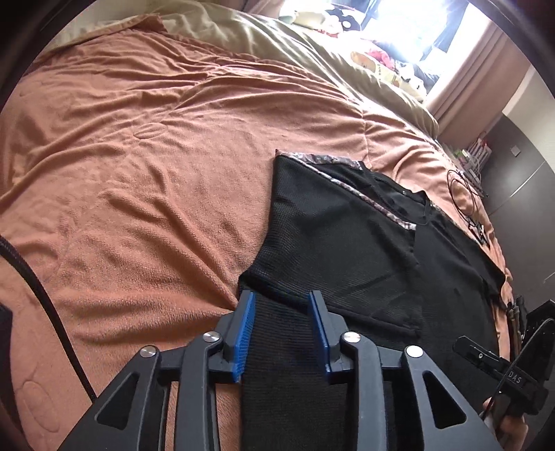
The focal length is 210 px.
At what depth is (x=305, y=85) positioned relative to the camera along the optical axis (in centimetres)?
43.2

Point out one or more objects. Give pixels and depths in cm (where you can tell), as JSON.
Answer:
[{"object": "black shirt", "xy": [346, 243], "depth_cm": 23.5}, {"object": "thin black cable", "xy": [462, 194]}]

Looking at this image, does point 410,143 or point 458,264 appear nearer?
point 458,264

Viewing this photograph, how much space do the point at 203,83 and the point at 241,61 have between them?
215mm

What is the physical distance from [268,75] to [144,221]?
0.452 metres

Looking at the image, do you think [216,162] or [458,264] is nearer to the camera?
[216,162]

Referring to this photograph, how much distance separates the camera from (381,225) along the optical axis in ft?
0.908

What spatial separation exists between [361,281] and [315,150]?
0.239 m

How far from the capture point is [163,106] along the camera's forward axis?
27.8 cm

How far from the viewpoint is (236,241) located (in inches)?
7.76

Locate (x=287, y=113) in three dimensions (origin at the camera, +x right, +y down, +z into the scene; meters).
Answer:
(0.016, -0.243, 0.361)

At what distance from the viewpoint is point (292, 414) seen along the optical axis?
12.1 centimetres

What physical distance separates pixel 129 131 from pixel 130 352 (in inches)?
11.52

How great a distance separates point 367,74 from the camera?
654 millimetres

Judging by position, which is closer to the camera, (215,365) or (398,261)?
(215,365)

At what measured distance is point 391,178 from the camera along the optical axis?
0.383m

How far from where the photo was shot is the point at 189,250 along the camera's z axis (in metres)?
0.171

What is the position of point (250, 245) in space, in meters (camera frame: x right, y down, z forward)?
(-0.027, 0.005, 0.201)
